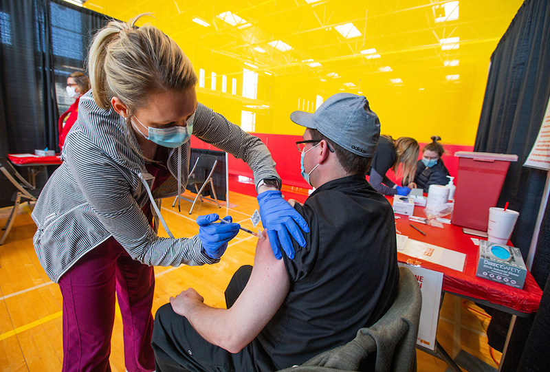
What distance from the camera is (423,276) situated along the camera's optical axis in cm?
109

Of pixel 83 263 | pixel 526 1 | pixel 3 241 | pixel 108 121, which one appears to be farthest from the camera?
pixel 3 241

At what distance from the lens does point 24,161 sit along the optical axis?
3119mm

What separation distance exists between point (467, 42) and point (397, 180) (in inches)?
117

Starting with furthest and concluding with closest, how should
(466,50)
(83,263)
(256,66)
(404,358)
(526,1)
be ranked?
(256,66)
(466,50)
(526,1)
(83,263)
(404,358)

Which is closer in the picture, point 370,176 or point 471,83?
point 370,176

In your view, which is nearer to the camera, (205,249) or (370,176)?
(205,249)

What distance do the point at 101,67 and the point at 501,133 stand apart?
3448 millimetres

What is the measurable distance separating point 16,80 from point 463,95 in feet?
26.4

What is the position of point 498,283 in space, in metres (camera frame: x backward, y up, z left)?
(-1.01, -0.41, -0.93)

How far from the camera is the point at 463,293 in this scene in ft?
3.42

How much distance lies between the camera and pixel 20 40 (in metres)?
4.00

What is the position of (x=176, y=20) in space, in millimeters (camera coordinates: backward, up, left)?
(-6512, 4462, 2668)

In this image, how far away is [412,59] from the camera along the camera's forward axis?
508cm

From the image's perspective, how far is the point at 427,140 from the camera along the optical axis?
5.19 metres

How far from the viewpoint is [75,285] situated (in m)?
0.93

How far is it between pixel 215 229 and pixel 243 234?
2.92 meters

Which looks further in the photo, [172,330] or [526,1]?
[526,1]

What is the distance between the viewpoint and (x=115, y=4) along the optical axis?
577 centimetres

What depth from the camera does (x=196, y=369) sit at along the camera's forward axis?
0.82 m

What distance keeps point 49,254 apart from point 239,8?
21.3 feet

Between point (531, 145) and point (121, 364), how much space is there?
3025 mm

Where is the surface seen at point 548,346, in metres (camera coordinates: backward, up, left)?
(-0.81, -0.54, -0.93)
